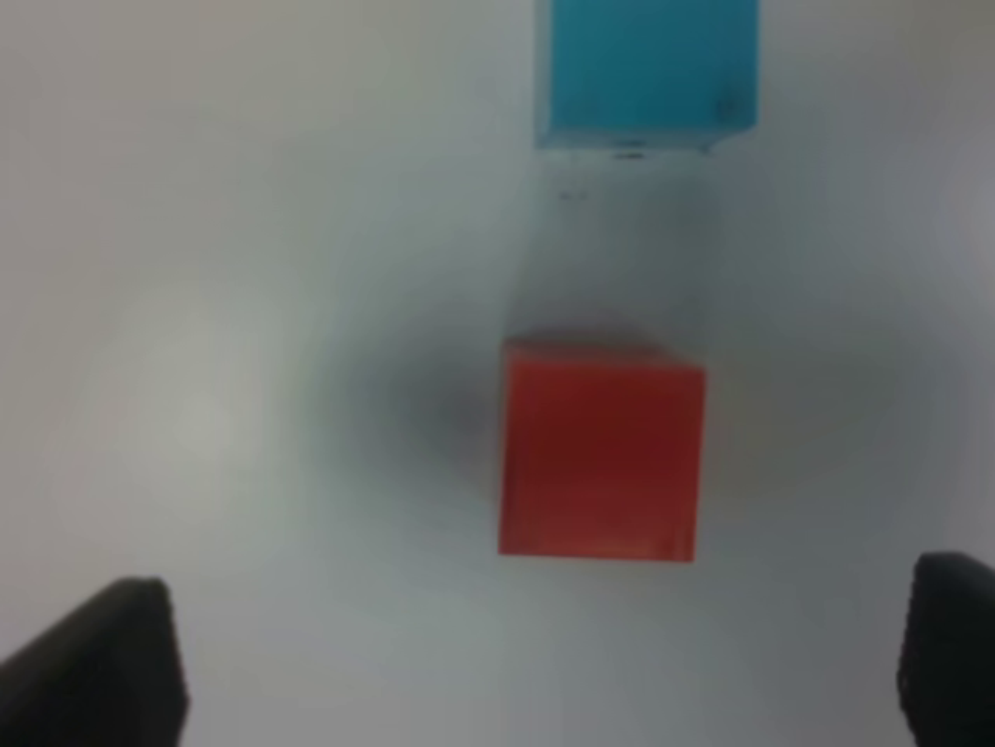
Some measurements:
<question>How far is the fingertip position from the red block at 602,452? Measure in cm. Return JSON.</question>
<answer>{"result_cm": 6.3}</answer>
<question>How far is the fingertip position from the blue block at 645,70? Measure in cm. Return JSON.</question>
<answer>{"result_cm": 10.3}</answer>
